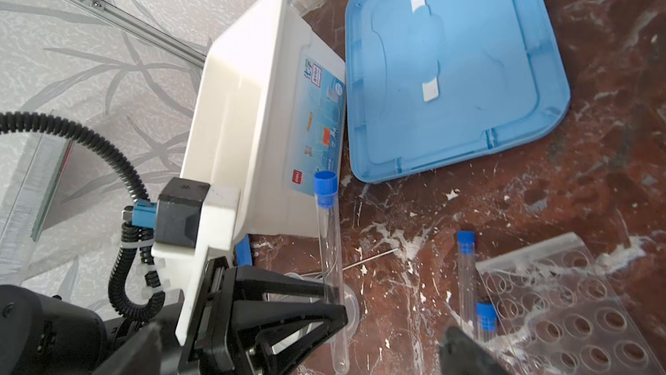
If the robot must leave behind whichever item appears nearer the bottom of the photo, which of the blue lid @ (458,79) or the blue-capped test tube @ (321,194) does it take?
the blue lid

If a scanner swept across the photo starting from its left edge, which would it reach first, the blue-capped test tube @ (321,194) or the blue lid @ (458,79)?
the blue-capped test tube

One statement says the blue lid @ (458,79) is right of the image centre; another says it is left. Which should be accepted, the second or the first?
the first

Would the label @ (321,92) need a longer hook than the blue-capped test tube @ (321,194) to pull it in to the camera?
yes

